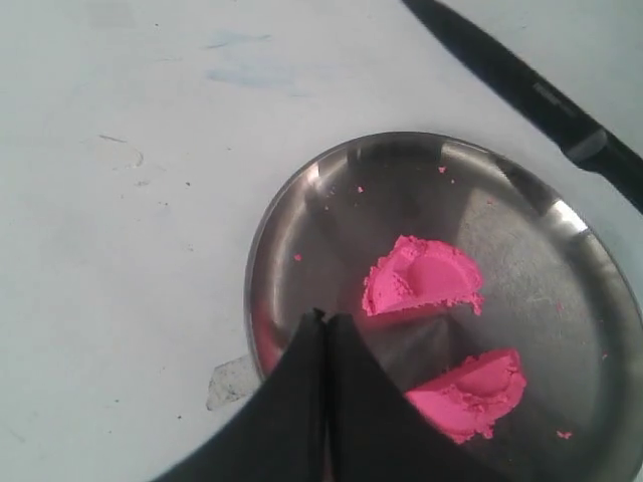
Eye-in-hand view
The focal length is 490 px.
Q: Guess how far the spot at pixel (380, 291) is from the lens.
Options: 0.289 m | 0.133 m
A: 0.289 m
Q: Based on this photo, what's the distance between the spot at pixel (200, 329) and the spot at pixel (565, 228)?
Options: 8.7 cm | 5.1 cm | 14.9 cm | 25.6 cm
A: 25.6 cm
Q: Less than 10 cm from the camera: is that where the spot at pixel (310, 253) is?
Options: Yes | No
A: No
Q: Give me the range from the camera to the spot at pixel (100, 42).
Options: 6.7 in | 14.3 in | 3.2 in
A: 14.3 in
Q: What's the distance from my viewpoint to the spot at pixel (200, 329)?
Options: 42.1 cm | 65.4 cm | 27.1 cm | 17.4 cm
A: 27.1 cm
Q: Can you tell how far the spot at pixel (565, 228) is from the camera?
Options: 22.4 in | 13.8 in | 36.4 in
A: 13.8 in
